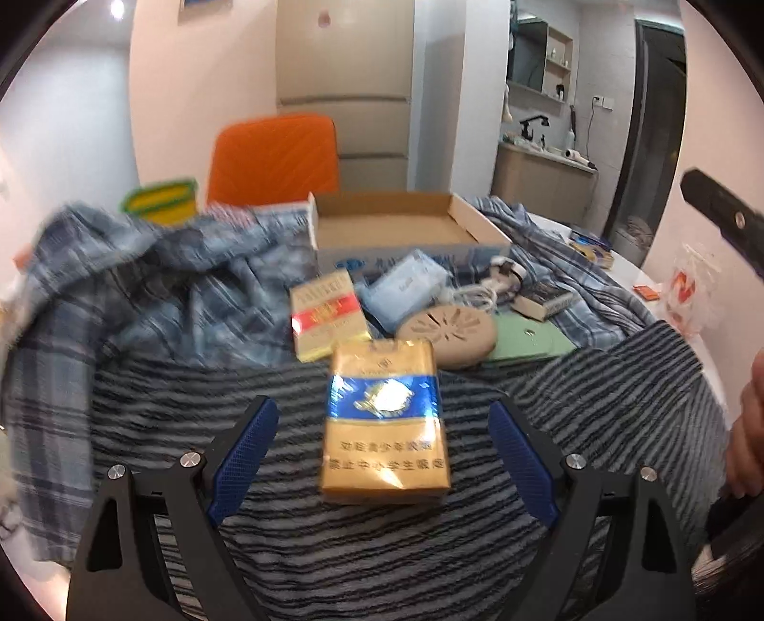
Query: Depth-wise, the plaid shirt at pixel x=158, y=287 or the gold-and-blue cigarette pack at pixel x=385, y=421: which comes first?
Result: The gold-and-blue cigarette pack.
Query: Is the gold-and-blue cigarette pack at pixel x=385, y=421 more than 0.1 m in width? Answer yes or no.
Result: No.
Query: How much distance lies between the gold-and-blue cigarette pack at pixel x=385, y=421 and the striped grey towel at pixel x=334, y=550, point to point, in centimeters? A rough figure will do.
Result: 6 cm.
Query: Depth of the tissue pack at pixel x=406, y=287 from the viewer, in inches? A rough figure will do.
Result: 10 in.
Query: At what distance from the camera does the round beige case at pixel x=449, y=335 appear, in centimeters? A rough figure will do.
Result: 22 cm.
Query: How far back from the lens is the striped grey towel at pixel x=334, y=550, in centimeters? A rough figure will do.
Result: 9 cm.
